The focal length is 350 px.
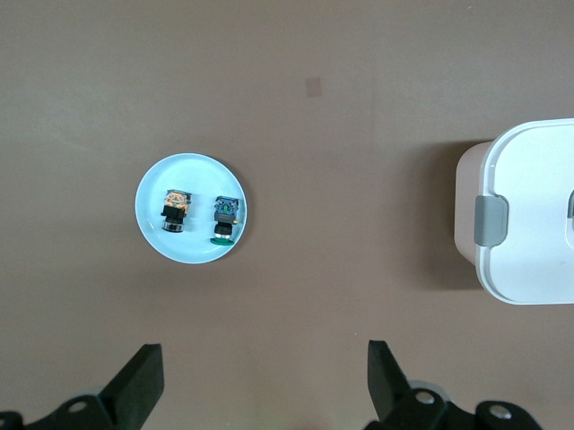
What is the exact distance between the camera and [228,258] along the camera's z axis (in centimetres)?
60.5

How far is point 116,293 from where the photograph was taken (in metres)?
0.620

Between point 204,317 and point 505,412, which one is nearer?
point 505,412

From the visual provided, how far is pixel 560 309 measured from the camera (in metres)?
0.610

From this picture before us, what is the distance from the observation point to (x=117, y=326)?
631 mm

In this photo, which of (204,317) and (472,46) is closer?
(472,46)

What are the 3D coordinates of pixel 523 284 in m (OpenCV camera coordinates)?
(0.301, 0.085, 0.444)

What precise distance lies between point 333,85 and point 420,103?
142 millimetres

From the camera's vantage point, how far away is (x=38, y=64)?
55.2cm

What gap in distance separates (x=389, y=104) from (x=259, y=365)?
1.673 feet

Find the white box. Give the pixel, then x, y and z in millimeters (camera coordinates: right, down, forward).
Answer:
(529,223), at (298, 6, 429)

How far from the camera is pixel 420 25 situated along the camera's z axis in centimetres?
53.1

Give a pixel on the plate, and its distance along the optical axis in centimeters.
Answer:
(193, 175), 57.6 centimeters

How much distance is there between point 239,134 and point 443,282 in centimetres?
43.3

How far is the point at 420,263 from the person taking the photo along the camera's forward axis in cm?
60.0

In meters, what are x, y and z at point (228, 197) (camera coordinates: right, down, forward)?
(-0.102, -0.035, 0.579)

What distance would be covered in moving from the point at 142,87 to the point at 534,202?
0.587m

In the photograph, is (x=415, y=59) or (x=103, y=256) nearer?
(x=415, y=59)

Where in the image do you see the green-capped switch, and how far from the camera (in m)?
(225,220), 0.562 m

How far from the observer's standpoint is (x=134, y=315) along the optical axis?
2.057ft

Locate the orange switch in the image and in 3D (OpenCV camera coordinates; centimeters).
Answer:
(177, 209), at (-18.1, -1.6, 55.9)
